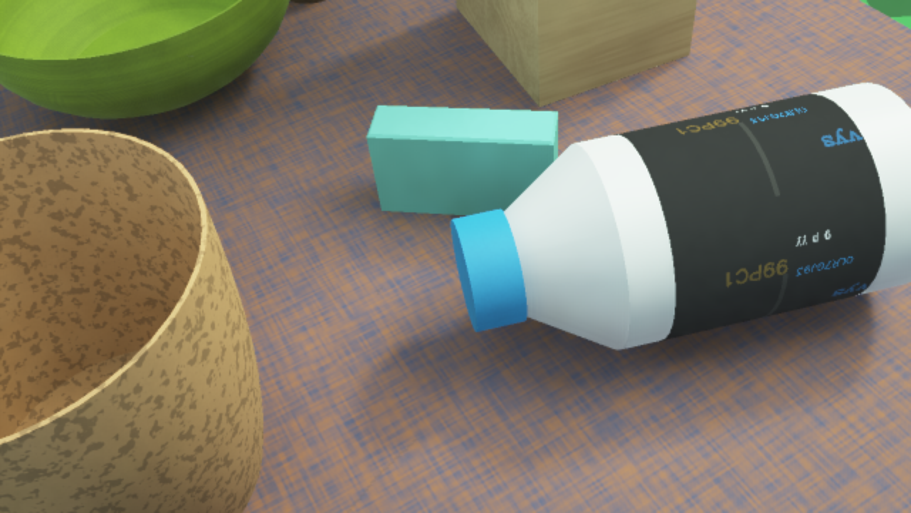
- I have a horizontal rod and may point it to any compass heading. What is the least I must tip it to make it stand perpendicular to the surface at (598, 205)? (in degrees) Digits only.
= 52
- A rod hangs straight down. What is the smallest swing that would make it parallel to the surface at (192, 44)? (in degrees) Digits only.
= 2
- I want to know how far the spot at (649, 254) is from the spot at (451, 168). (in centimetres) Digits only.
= 8.2
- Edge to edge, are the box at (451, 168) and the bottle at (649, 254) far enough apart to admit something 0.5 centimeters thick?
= Yep.
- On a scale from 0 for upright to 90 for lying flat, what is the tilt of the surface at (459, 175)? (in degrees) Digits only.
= 0
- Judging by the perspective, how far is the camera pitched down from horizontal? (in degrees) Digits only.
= 48
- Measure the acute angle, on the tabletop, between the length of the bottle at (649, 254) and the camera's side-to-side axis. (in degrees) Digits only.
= 12
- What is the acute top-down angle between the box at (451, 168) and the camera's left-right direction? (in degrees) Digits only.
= 9
